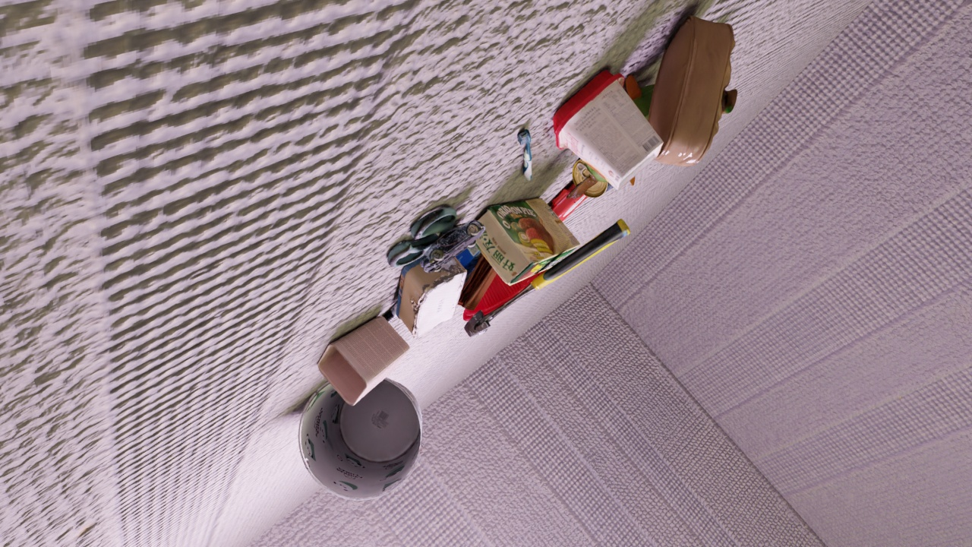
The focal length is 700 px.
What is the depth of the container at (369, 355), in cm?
112.2
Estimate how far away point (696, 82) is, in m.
0.951
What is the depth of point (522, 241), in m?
1.135
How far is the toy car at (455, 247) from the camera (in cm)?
95.4
